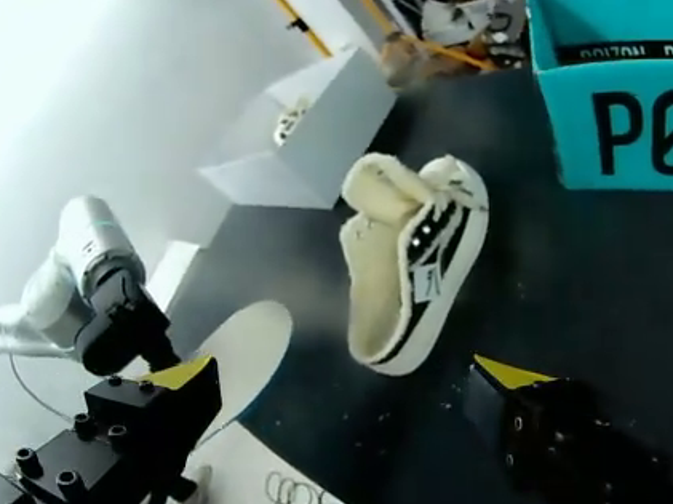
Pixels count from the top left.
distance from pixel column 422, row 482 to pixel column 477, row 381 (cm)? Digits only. 22.8
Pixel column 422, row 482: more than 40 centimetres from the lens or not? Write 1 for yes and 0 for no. 0
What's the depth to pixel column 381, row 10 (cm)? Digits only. 200.7
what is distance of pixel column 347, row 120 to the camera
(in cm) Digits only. 56.1
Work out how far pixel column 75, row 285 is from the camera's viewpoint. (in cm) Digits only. 34.7
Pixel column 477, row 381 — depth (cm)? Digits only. 9.8
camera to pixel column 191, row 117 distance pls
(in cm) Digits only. 151.9
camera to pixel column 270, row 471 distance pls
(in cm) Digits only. 120.7
